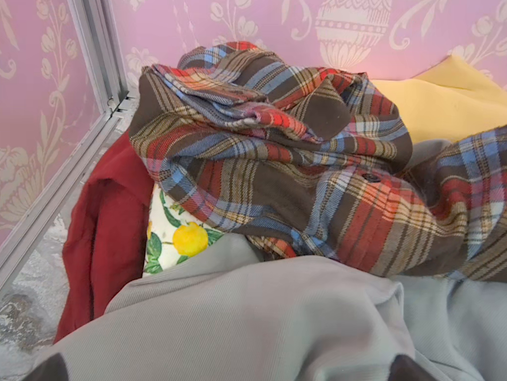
Move the jaws to point at the cloth seen at [275, 146]: how far each way?
A: 36 millimeters right, 8 millimeters up
B: 36 millimeters left, 8 millimeters up
A: 36 millimeters right, 8 millimeters up
How far does the TCP still need to travel forward to reach the level of the cloth seen at [275, 146]?
A: 153 millimeters
B: 274 millimeters
C: 85 millimeters
A: 153 millimeters
Measure the gap from the fingertips to the grey garment seen at [222, 369].
A: 131 millimeters
B: 87 millimeters
B: 87 millimeters
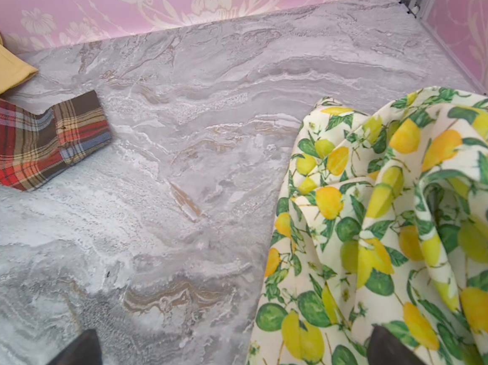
How far does the TCP still need to travel forward to reach the level of the cloth seen at [477, 308]?
A: 46 millimeters
B: 70 millimeters
C: 107 millimeters
A: 46 millimeters
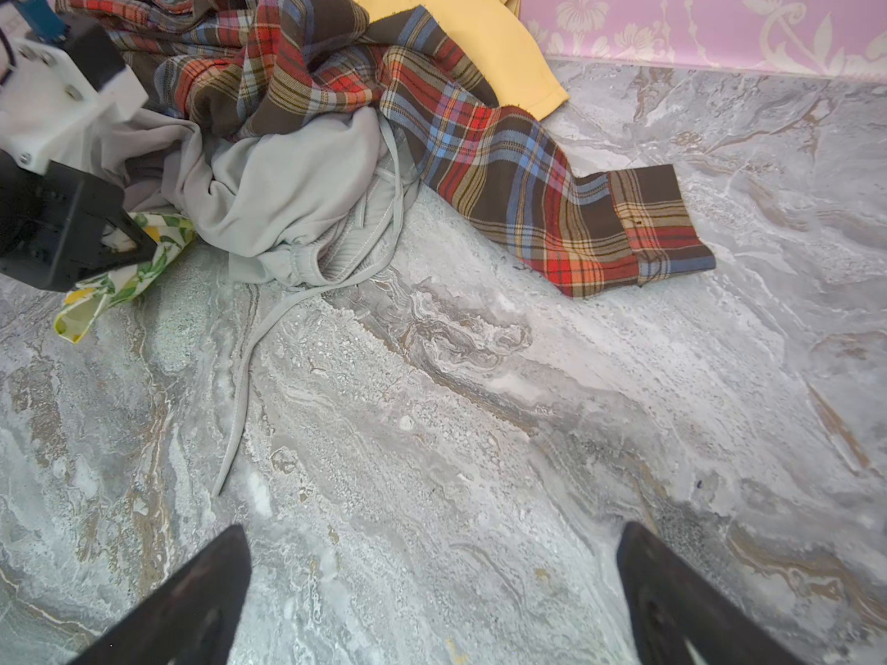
How far does the TCP still need to travel forward to reach the level of the cloth seen at [271, 66]?
A: 837 millimeters
B: 295 millimeters
C: 1409 millimeters
D: 497 millimeters
B: 295 millimeters
